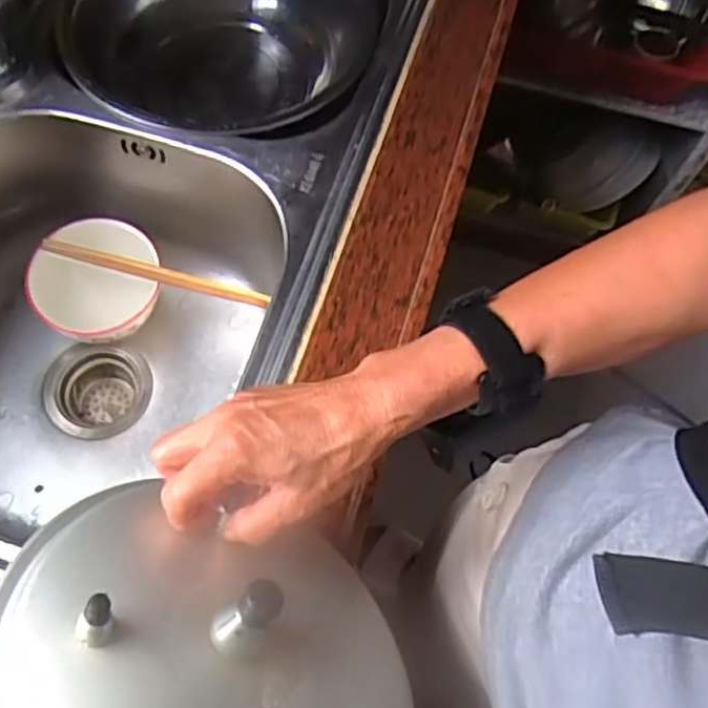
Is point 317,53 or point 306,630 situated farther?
point 317,53

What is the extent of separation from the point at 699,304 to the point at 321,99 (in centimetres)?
42.2

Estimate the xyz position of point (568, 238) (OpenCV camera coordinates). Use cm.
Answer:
(41.8, -23.0, 145.3)

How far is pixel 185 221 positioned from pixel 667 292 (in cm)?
51.7

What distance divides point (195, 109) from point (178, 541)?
0.546 m

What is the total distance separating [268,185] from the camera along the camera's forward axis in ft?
2.039

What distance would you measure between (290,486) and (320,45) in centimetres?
58.4

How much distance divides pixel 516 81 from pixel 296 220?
757mm

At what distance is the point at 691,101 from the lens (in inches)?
46.40

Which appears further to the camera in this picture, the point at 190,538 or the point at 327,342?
the point at 327,342

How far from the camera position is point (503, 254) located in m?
1.473

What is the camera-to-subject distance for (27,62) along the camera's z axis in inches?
25.17

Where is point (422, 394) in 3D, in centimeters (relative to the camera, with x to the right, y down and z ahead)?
(3.3, 1.9, 35.9)

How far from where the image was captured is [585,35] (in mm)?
1162

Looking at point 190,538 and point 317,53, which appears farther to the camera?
point 317,53

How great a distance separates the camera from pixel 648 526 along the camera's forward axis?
342 mm

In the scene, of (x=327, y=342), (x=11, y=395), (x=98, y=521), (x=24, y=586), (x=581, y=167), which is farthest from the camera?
(x=581, y=167)

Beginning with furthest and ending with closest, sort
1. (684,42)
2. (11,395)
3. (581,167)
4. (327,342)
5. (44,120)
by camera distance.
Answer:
1. (581,167)
2. (684,42)
3. (11,395)
4. (44,120)
5. (327,342)

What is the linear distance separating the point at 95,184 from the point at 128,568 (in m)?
0.482

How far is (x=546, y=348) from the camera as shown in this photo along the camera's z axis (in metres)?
0.371

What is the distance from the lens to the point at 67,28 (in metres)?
0.636

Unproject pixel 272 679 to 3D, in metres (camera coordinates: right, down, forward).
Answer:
(-0.039, 0.151, 0.343)

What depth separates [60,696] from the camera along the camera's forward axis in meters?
0.298
